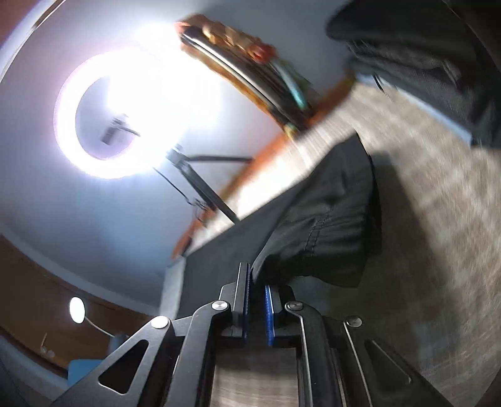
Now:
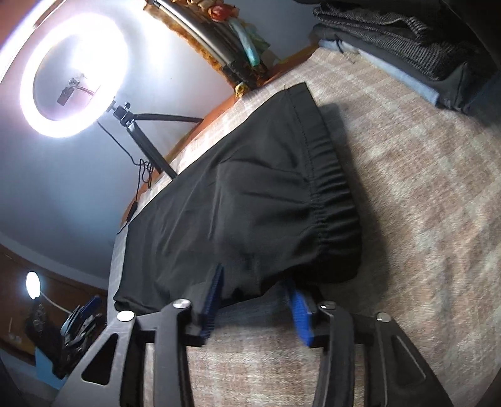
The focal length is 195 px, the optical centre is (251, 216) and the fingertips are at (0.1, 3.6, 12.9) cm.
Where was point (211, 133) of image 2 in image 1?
[266, 174]
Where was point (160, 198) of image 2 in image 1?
[222, 239]
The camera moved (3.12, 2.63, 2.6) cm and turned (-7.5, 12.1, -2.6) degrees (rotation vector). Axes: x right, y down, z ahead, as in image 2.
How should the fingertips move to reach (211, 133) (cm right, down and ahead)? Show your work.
Same point in image 1: (266, 174)
Lens distortion: too large to triangulate
Estimated depth ≈ 31.5 cm
Right of the camera ≈ -6.9 cm
Down from the camera ≈ -14.5 cm
Offset = (right, down, depth) - fingertips = (-6.9, -14.5, 31.5) - (0.1, 3.6, 12.9) = (-7.0, -18.1, 18.6) cm
Would closing now pinch that exact spot? no
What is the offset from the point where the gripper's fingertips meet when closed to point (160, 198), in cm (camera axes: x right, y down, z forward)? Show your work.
Same point in image 1: (222, 239)
Lens distortion: too large to triangulate
Estimated depth ≈ 32.4 cm
Right of the camera ≈ -16.3 cm
Down from the camera ≈ -3.1 cm
Offset = (right, down, depth) - fingertips = (-16.3, -3.1, 32.4) - (0.1, 3.6, 12.9) = (-16.4, -6.7, 19.5) cm
Would closing now pinch that exact spot? no
